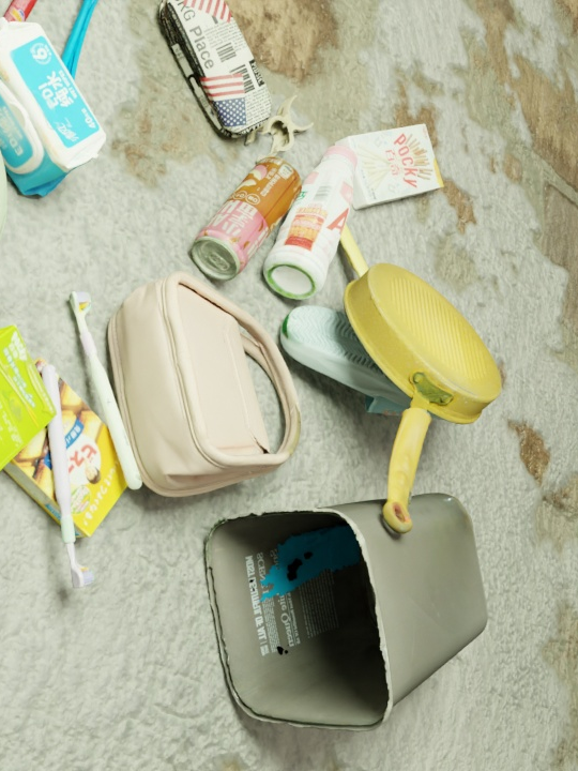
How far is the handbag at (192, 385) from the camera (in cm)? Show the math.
Opposite edges: (166, 276), (236, 483)
True size ≈ 21.1 cm
Size in the image = √((236 - 166)² + (483 - 276)²) = 219 px
Focal length ≈ 980 px
Depth = focal length × true size / size in the image = 980 × 21.1 / 219 = 94.4 cm
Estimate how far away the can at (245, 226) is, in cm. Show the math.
Opposite edges: (288, 163), (202, 274)
True size ≈ 14.6 cm
Size in the image = √((288 - 202)² + (274 - 163)²) = 140 px
Depth = focal length × true size / size in the image = 980 × 14.6 / 140 = 102.2 cm
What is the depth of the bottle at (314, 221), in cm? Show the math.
Opposite edges: (350, 149), (280, 296)
True size ≈ 18.1 cm
Size in the image = √((350 - 280)² + (296 - 149)²) = 163 px
Depth = focal length × true size / size in the image = 980 × 18.1 / 163 = 108.8 cm
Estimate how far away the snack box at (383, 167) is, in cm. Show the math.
Opposite edges: (352, 203), (442, 179)
True size ≈ 11.4 cm
Size in the image = √((442 - 352)² + (203 - 179)²) = 93 px
Depth = focal length × true size / size in the image = 980 × 11.4 / 93 = 120.1 cm
